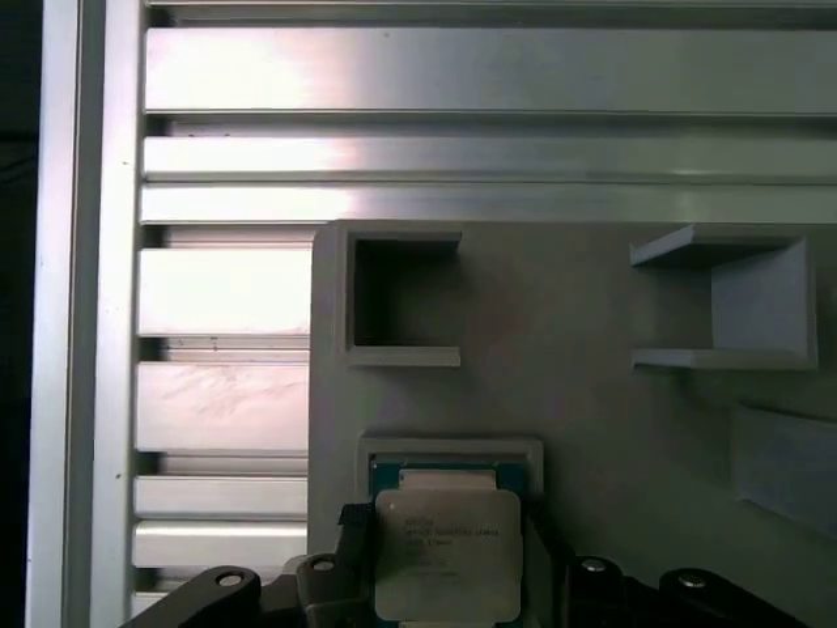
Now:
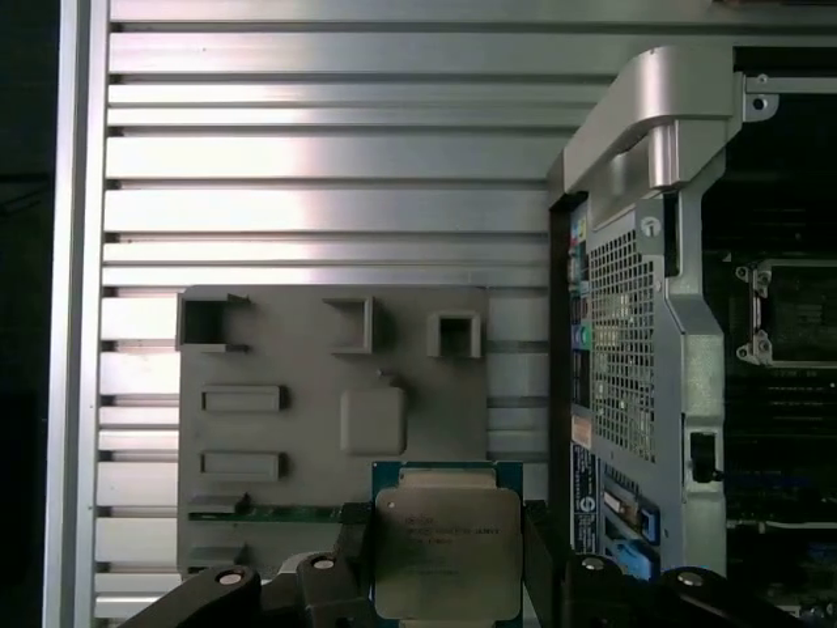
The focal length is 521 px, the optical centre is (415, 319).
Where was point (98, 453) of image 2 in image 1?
[130, 572]
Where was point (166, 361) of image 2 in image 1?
[276, 382]
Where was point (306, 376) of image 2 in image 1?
[581, 415]
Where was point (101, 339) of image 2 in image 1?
[137, 333]
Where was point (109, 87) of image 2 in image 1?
out of view
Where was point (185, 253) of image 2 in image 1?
[311, 156]
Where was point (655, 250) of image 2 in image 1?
out of view
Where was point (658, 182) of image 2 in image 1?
out of view
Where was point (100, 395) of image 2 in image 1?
[133, 452]
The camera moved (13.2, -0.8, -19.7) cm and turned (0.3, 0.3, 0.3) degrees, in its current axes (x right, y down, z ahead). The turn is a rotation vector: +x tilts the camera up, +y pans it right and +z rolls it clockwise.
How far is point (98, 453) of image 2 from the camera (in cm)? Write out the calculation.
Same point in image 1: (130, 572)
Lens distortion: small
With the camera's turn undone = (130, 572) rotated by (-0.3, -0.3, -0.3) degrees = (127, 578)
Disparity in y = 578 - 453 = 125 px
Pixels from centre = 578 - 319 = 259 px
Depth = (focal length * move down - pixels from centre * move ahead) / disparity = (521 * (-0.8) - 259 * (-19.7)) / 125 = (-416.8 - (-5102.3)) / 125 = 4685.5 / 125 = 37.5 cm
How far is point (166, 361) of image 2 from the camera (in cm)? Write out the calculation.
Same point in image 1: (276, 382)
Lens distortion: small
With the camera's turn undone = (276, 382) rotated by (-0.3, -0.3, -0.3) degrees = (273, 386)
Disparity in x = 273 - 166 = 107 px
Pixels from centre = 273 - 415 = -142 px
Depth = (focal length * move right - pixels from centre * move ahead) / disparity = (521 * 13.2 - (-142) * (-19.7)) / 107 = (6877.2 - 2797.4) / 107 = 4079.8 / 107 = 38.1 cm
